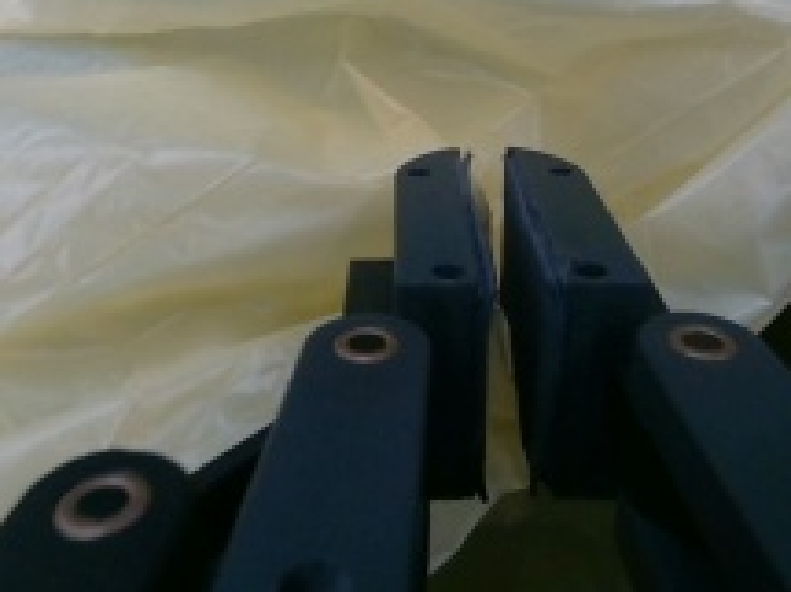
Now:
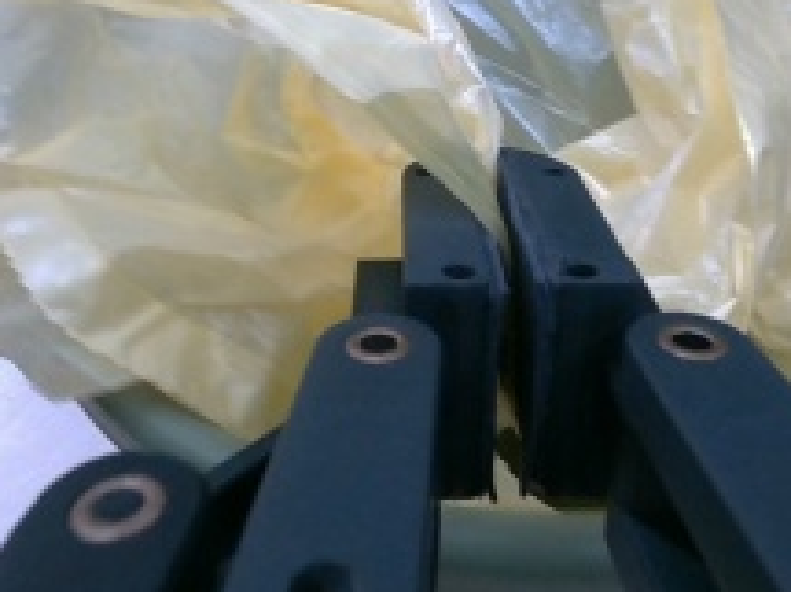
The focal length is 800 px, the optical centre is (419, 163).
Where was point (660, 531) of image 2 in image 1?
on the gripper
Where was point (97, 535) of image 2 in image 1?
on the gripper
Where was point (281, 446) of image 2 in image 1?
on the gripper
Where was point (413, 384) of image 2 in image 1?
on the gripper
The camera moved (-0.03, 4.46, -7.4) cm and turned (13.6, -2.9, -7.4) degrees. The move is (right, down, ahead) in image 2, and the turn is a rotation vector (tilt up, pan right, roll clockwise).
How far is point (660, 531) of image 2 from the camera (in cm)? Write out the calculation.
Same point in image 1: it moves with the camera, so can't triangulate
Depth ≈ 7.3 cm
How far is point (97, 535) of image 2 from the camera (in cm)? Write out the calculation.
Same point in image 1: it moves with the camera, so can't triangulate
Depth ≈ 5.3 cm
